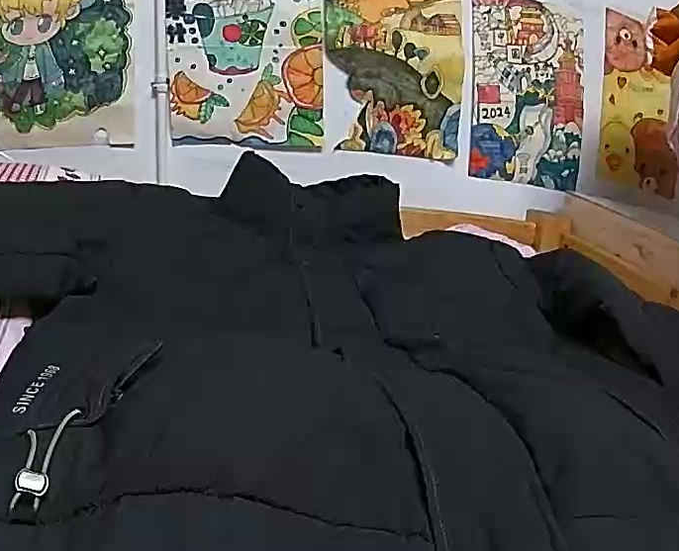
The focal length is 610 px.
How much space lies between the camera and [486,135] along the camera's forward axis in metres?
1.13

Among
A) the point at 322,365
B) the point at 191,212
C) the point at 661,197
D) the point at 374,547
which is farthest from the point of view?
the point at 661,197

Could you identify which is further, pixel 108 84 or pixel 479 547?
pixel 108 84

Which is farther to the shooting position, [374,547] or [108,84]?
[108,84]

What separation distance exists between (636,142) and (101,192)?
1.10 m

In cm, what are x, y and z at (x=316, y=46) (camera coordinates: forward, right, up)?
(101.5, -1.8, 39.6)

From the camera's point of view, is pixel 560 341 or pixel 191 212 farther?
pixel 191 212

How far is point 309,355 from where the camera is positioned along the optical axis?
327 millimetres

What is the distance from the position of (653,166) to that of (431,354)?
3.354ft

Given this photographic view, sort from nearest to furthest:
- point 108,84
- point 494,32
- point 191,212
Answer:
point 191,212, point 108,84, point 494,32

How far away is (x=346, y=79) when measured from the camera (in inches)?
41.05

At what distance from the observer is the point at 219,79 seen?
3.251ft

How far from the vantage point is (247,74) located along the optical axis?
1001 mm

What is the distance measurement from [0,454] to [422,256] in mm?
553

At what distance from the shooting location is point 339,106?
1.05 metres

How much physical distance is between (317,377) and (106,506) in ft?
0.43

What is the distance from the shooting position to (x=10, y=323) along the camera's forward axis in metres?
0.42

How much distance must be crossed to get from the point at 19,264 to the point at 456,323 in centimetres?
38.9

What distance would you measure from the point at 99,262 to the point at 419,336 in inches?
11.71

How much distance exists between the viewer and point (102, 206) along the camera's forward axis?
0.61 metres

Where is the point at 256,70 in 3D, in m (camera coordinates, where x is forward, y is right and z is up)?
(1.002, -0.119, 0.351)

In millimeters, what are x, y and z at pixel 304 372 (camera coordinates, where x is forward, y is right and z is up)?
(312, -18, -50)

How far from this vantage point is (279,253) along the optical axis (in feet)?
2.23
